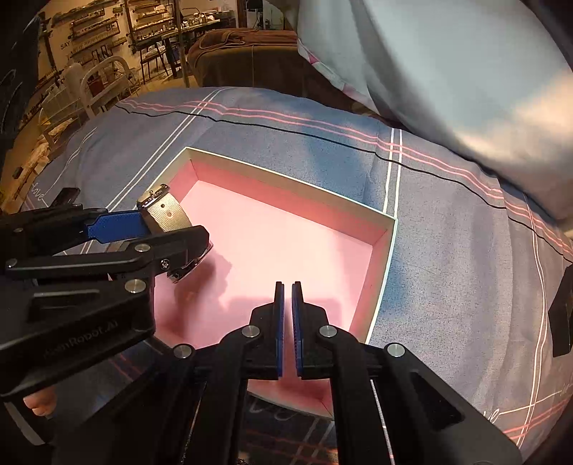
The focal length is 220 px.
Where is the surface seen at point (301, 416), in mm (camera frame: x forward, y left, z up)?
(127, -12, -145)

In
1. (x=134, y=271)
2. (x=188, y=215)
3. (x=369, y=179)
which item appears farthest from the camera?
(x=369, y=179)

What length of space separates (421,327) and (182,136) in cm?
37.8

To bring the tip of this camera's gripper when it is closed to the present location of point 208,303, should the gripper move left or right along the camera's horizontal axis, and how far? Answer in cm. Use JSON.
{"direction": "left", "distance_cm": 6.6}

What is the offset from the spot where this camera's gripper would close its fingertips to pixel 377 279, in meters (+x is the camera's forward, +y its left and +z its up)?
(0.017, -0.064, 0.002)

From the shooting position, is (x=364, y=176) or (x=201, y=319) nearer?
(x=201, y=319)

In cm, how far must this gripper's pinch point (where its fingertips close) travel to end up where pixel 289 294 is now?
4.8

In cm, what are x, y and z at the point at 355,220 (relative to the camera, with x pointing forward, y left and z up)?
(17.8, -5.8, 0.9)

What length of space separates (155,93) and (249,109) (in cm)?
29.2

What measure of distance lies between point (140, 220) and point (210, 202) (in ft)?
0.330

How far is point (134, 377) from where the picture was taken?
12.7 centimetres

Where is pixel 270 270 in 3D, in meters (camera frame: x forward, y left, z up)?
(0.185, 0.013, -0.034)

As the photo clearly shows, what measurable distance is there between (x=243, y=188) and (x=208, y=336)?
0.452ft

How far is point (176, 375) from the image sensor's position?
0.053 metres

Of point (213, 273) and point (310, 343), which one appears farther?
point (213, 273)

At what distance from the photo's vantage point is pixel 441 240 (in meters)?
0.196

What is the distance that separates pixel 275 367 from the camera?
6.6cm

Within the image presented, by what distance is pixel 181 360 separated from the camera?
60mm

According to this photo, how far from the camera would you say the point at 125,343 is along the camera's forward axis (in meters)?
0.043

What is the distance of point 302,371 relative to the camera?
2.57 inches

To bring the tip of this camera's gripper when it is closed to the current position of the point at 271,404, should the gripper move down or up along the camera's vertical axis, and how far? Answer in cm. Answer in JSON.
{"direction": "down", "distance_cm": 9.8}

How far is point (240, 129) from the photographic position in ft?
0.918

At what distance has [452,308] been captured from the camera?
6.37 inches

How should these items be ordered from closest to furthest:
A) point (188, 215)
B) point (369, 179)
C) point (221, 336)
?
point (221, 336)
point (188, 215)
point (369, 179)

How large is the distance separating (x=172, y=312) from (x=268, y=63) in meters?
1.039

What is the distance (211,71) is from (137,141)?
86.9 cm

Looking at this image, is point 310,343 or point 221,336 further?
point 221,336
